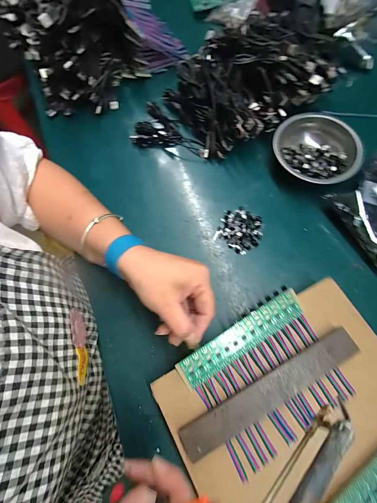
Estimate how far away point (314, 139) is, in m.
0.366
